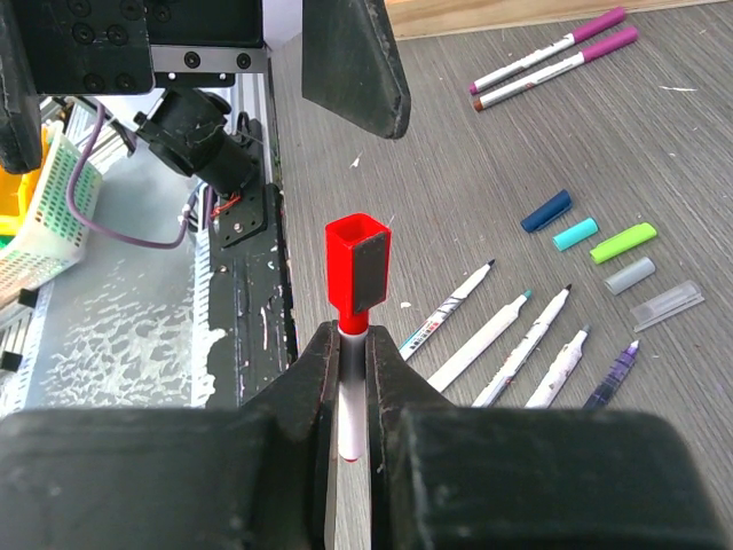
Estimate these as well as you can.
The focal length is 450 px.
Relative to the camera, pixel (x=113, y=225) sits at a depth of 72.9 centimetres.
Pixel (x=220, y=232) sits 55.8 centimetres from the camera.
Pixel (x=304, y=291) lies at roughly 45.6 centimetres from the camera.
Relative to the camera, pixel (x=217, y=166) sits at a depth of 53.0 centimetres.
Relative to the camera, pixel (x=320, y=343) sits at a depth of 12.2 centimetres.
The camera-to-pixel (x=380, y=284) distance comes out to 11.9 centimetres.
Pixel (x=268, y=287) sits 48.5 centimetres from the camera.
